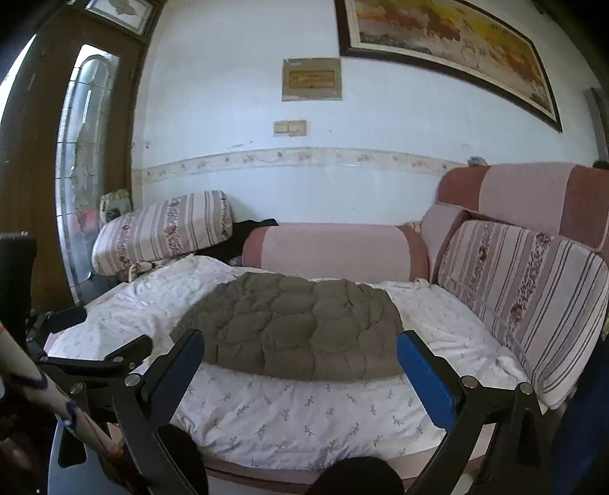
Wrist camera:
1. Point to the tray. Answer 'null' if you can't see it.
null
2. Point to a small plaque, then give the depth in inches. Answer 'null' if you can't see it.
(312,80), 39 in
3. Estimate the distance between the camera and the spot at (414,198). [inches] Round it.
Close to 44 in.
